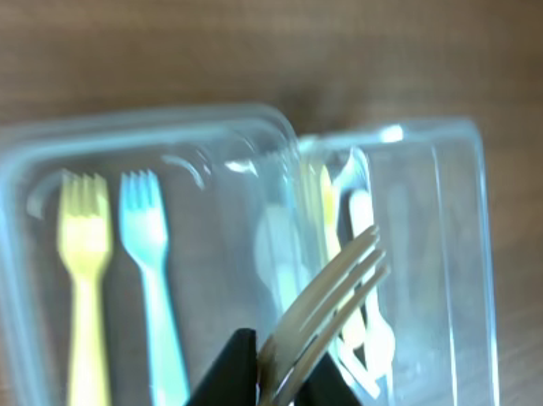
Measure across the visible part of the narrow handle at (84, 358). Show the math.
Real size ≈ 1.9 cm
Edge pixels: (70, 358), (104, 358)
Size in pixels = 104 − 70 = 34 px
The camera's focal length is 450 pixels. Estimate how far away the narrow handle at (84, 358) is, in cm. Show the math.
Distance = focal length × real size ÷ size in pixels = 450 × 1.9 ÷ 34 = 25.1 cm
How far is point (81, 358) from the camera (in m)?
0.253
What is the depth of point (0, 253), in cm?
23.8
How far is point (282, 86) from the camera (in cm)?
31.9
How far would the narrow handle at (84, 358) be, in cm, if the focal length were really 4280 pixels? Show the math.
Distance = focal length × real size ÷ size in pixels = 4280 × 1.9 ÷ 34 = 239.2 cm
